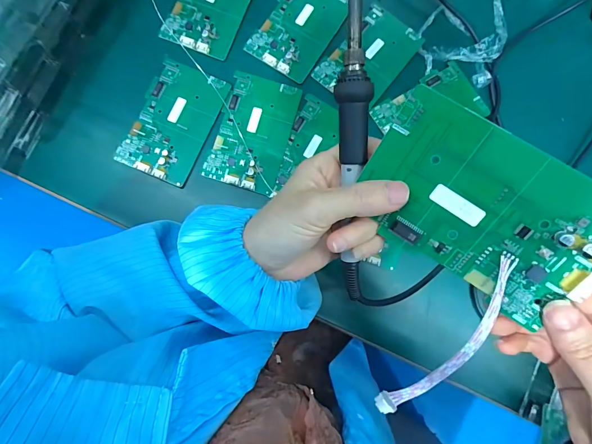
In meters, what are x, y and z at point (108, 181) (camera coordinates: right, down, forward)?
(-0.203, -0.044, 0.361)

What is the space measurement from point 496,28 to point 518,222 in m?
0.382

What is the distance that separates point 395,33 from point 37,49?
0.393 metres

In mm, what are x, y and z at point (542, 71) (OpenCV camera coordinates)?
(323, -198, 437)

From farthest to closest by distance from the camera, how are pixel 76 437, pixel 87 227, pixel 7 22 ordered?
pixel 87 227
pixel 7 22
pixel 76 437

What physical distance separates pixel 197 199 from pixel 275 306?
0.200m

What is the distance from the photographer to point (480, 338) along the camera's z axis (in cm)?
17.2

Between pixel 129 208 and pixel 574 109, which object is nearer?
pixel 129 208

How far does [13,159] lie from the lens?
0.343 meters

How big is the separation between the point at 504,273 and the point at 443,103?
97 millimetres

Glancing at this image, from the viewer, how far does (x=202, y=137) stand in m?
0.371

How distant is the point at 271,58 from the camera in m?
0.387

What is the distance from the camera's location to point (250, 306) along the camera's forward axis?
20.8 centimetres

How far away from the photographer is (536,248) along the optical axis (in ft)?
0.584

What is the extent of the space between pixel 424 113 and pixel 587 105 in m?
0.418

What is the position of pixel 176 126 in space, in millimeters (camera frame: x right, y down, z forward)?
(-132, -106, 369)

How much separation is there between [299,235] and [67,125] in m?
0.326

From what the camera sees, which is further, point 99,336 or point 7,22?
point 7,22

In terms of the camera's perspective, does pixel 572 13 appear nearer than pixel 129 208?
No

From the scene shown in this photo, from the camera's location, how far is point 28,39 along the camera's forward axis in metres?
0.315

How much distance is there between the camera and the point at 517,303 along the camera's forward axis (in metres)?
0.189

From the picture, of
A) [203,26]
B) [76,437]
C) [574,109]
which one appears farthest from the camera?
[574,109]

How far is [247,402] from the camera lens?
0.208 metres
